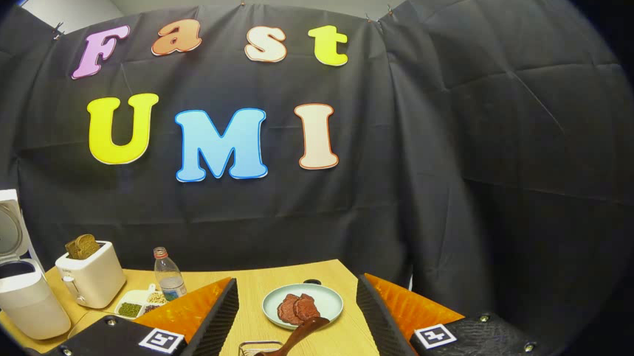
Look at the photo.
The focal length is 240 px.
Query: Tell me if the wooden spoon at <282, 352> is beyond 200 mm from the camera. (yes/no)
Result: yes
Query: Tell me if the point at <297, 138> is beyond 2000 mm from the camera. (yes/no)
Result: no
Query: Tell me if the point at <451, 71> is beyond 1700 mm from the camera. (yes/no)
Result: no
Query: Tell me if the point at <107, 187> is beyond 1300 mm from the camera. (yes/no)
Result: no
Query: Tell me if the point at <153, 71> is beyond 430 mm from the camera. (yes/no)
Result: yes
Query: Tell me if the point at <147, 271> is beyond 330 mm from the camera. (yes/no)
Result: yes
